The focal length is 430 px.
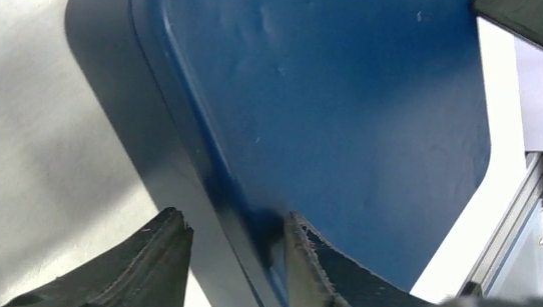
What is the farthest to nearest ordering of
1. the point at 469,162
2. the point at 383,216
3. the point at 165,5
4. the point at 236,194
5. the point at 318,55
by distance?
the point at 469,162 > the point at 383,216 > the point at 318,55 > the point at 236,194 > the point at 165,5

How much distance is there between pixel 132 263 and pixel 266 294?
74mm

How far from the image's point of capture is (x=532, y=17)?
0.710ft

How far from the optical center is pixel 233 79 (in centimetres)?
12.8

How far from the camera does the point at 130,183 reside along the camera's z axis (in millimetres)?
180

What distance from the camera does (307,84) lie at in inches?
5.91

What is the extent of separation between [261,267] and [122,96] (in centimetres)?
7.4

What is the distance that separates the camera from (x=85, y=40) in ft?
0.47

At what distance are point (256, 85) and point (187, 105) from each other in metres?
0.03

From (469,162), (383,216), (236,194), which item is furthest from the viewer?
(469,162)

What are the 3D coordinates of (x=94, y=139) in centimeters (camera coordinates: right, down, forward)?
(-7.0, -0.6, 16.7)

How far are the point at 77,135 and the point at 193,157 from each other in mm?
60

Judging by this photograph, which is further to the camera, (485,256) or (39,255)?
(485,256)

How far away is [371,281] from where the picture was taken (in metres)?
0.08

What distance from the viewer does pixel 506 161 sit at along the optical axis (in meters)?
0.48

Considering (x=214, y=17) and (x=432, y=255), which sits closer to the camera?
(x=214, y=17)

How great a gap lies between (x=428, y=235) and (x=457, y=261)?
237 millimetres

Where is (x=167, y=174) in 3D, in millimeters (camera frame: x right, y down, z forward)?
(-37, 8, 154)

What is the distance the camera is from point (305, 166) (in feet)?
0.50

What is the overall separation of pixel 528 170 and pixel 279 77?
0.52 metres

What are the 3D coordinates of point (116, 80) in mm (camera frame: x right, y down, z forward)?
(-51, -24, 140)

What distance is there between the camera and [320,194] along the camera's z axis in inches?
6.32

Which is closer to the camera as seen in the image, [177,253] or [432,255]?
[177,253]
